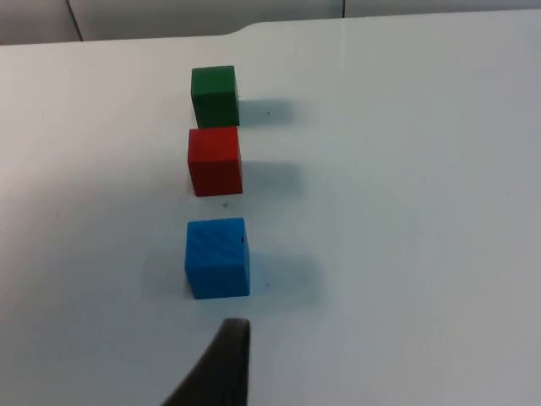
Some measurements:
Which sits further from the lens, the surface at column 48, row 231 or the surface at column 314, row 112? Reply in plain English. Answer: the surface at column 314, row 112
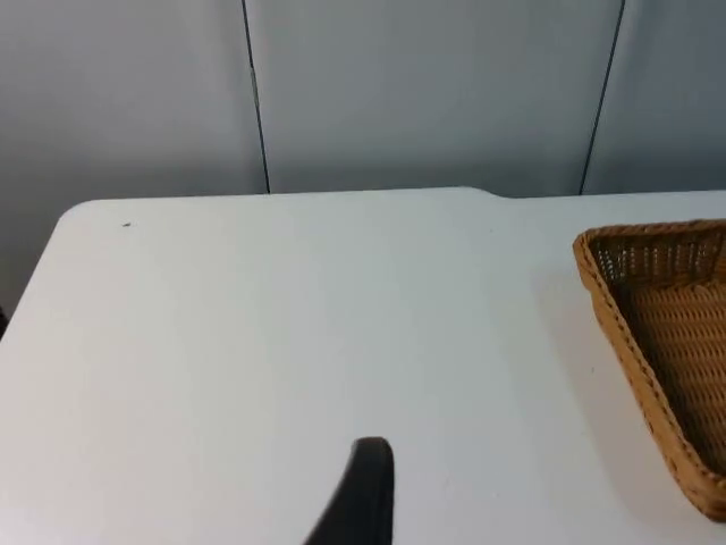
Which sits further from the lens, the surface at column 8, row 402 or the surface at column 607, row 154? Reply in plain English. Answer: the surface at column 607, row 154
